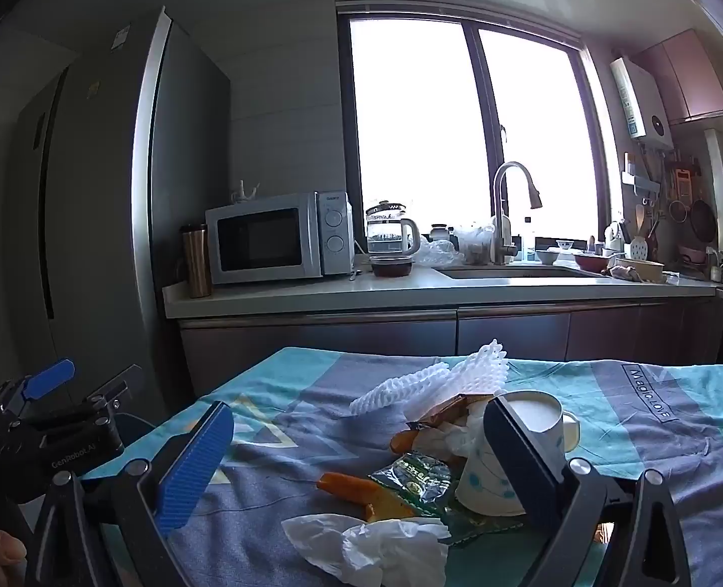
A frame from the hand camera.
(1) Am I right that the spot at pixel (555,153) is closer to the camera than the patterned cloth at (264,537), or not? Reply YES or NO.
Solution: NO
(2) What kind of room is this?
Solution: It is a kitchen, with a sink, a counter and a fridge.
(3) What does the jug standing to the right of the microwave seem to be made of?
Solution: The jug seems to be made mostly of clear glass.
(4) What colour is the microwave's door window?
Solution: The microwave's door window is black.
